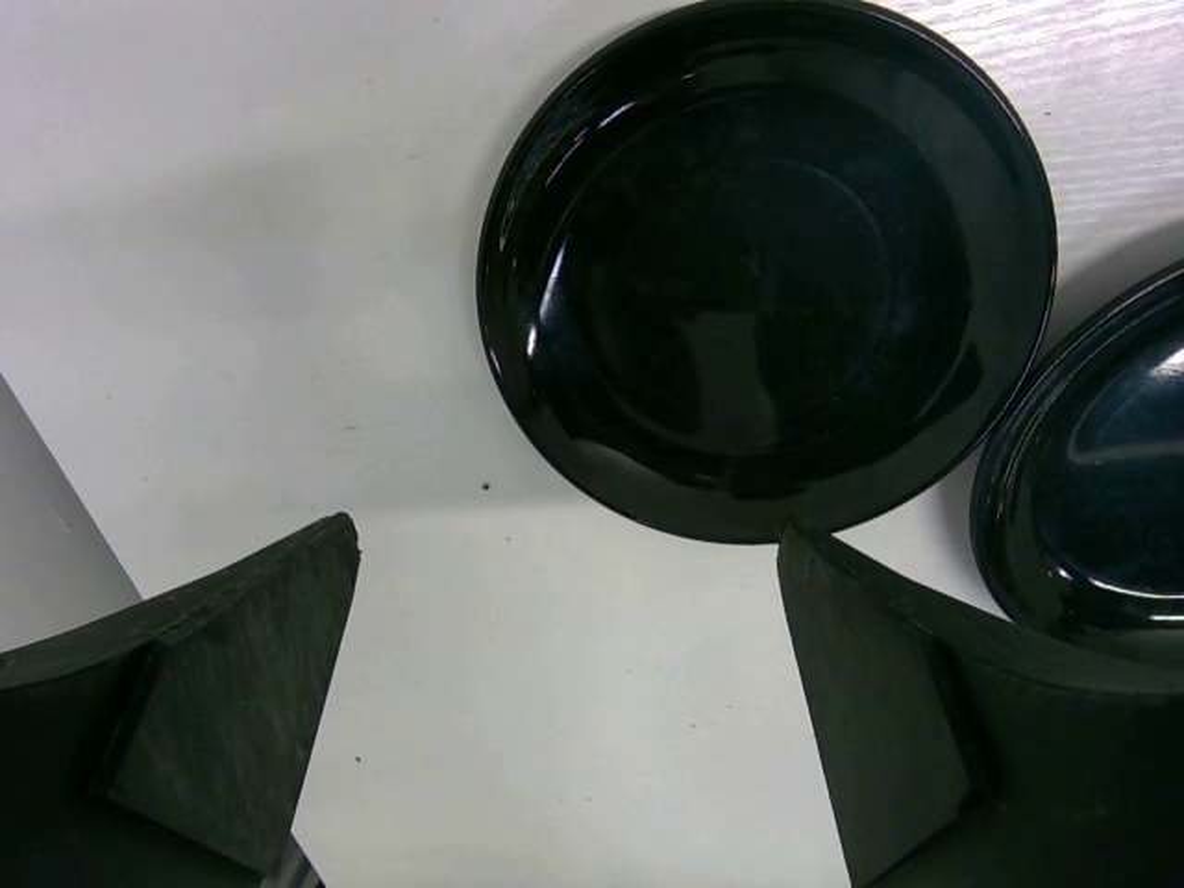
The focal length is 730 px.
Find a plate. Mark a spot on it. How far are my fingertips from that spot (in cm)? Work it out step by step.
Where the fingertips would meet: at (565, 535), depth ~ 14.9 cm
Plate: at (766, 267), depth ~ 20.3 cm
Forward = object depth - fingertip depth = 20.3 - 14.9 = 5.4 cm
Right of the fingertips ~ 5.4 cm
Down from the fingertips ~ -6.8 cm
Straight-line distance = sqrt(forward**2 + right**2 + down**2) = sqrt(5.4**2 + 5.4**2 + (-6.8)**2) = 10.2 cm
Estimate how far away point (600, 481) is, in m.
0.234
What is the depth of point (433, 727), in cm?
32.4
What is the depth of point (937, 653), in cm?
8.1
